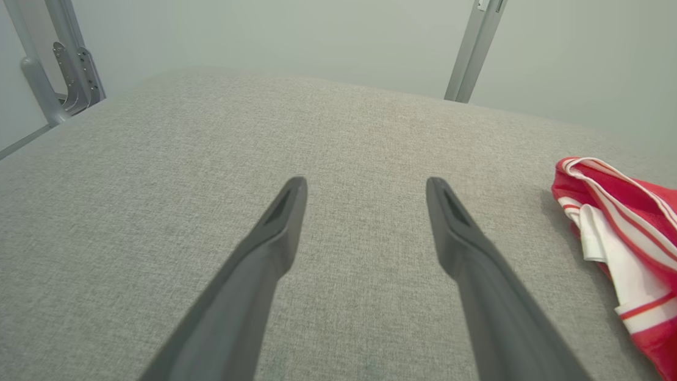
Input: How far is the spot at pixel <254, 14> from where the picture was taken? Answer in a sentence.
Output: Its depth is about 692 mm.
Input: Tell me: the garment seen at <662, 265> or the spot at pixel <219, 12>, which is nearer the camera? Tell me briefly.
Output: The garment seen at <662, 265>, I think.
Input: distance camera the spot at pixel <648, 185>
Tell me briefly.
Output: About 217 mm from the camera.
